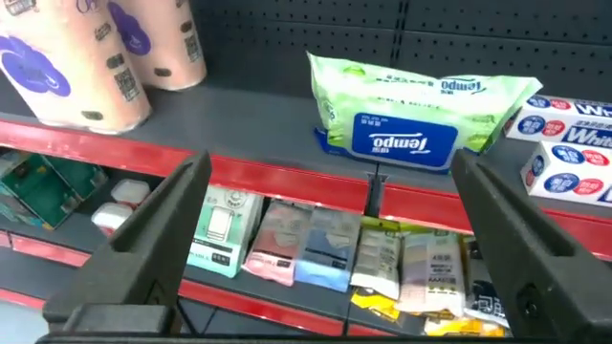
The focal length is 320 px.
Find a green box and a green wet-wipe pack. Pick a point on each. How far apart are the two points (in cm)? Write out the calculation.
Green box: at (39, 200), depth ≈ 75.7 cm
Green wet-wipe pack: at (403, 118), depth ≈ 29.0 cm
Gap across the image ≈ 72.0 cm
Depth gap = 75.7 − 29.0 = 46.7 cm
Straight-line distance = √(gap across the image² + depth gap²) = √(72.0² + 46.7²) = 85.8 cm
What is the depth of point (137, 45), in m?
0.432
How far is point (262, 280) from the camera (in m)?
0.692
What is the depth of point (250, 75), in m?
0.512
